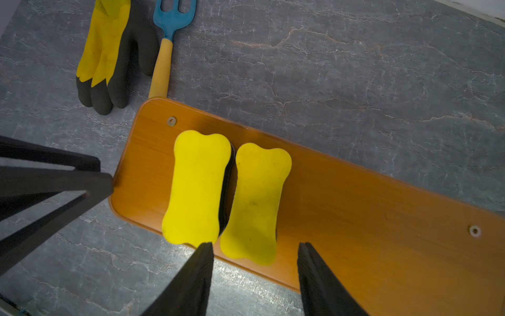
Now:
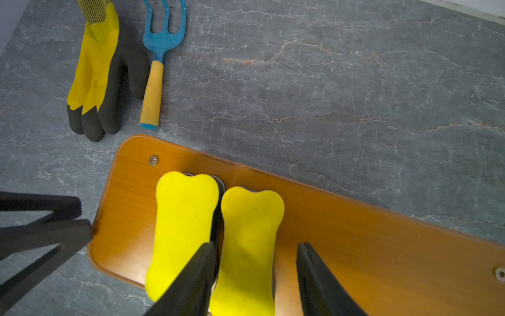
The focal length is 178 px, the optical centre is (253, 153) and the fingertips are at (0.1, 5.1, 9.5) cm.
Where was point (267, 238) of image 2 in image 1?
[275, 188]
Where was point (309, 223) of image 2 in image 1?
[311, 182]
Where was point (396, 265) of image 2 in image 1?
[386, 221]
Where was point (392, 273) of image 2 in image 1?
[382, 227]
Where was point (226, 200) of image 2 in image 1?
[240, 154]
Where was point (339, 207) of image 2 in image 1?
[339, 169]
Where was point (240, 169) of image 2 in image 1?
[251, 132]
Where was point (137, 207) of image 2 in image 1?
[156, 162]
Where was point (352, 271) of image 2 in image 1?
[347, 225]
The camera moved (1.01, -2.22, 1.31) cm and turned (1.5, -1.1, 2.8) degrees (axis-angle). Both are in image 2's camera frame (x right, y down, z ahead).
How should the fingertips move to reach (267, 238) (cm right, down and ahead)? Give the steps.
Match in image 1: (275, 188)
Lens distortion: small
Corrected for the turn = (275, 188) rotated by (-1.5, 1.1, -2.8) degrees = (280, 192)
Parallax in y = 192 - 238 = -46 px
Pixels from centre = 192 - 153 = 39 px
Depth = (focal length * move down - pixels from centre * move ahead) / parallax = (178 * (-2.22) - 39 * 1.31) / (-46) = (-395.16 - 51.09) / (-46) = -446.25 / (-46) = 9.7 cm
Right of the camera: about 0.8 cm
Down from the camera: about 4.3 cm
Offset = (right, down, depth) - fingertips = (0.8, 4.3, 9.7) - (0.1, 5.1, 9.5) = (0.7, -0.8, 0.2) cm
Between the fingers? maybe
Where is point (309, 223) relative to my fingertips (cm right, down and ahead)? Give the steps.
Match in image 1: (311, 182)
Lens distortion: small
Corrected for the turn = (311, 182) rotated by (-1.5, 1.1, -2.8) degrees = (317, 184)
Parallax in y = 184 - 223 = -39 px
Pixels from centre = 184 - 153 = 31 px
Depth = (focal length * move down - pixels from centre * move ahead) / parallax = (178 * (-2.22) - 31 * 1.31) / (-39) = (-395.16 - 40.61) / (-39) = -435.77 / (-39) = 11.2 cm
Right of the camera: about 3.5 cm
Down from the camera: about 4.1 cm
Offset = (right, down, depth) - fingertips = (3.5, 4.1, 11.2) - (0.1, 5.1, 9.5) = (3.4, -1.0, 1.7) cm
Between the fingers? no
